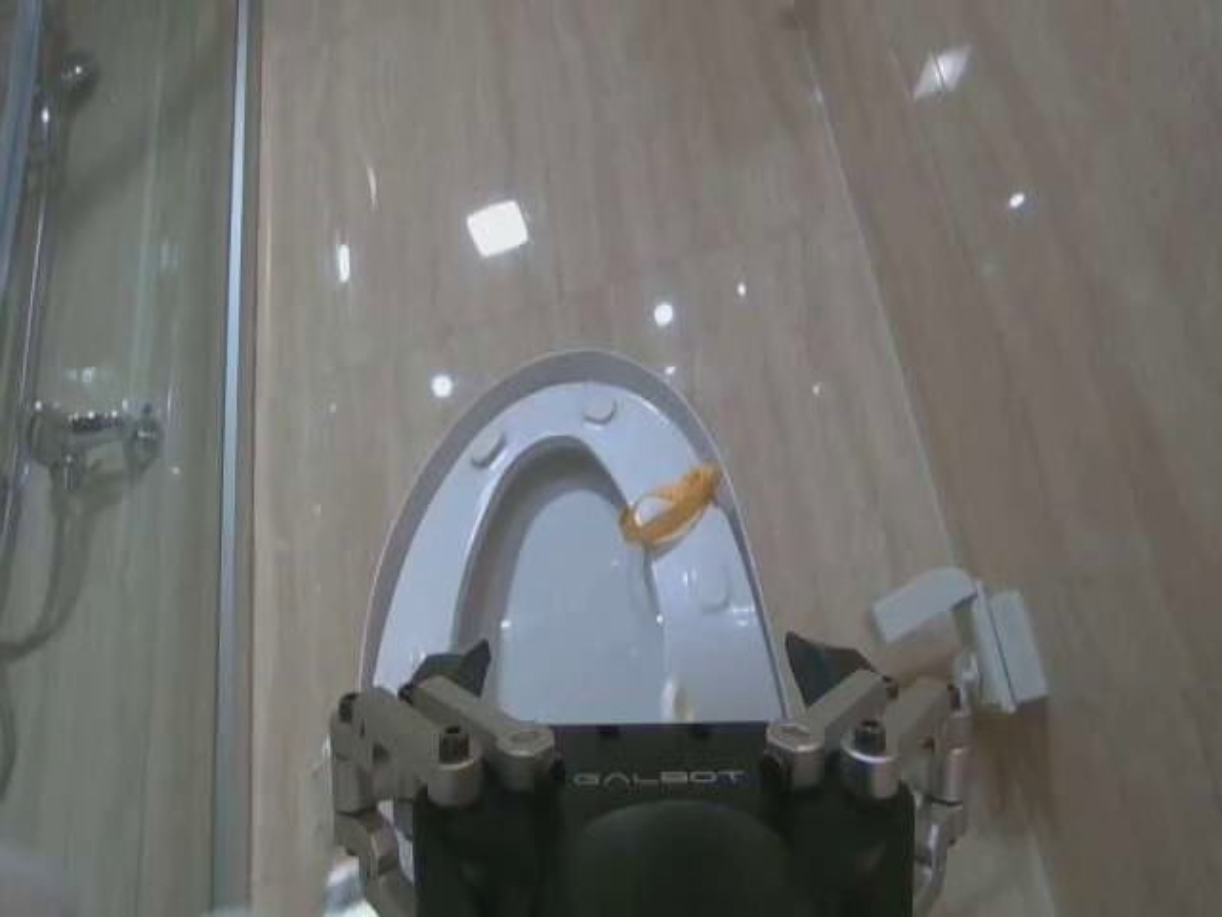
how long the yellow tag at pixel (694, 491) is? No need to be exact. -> 0.09 meters
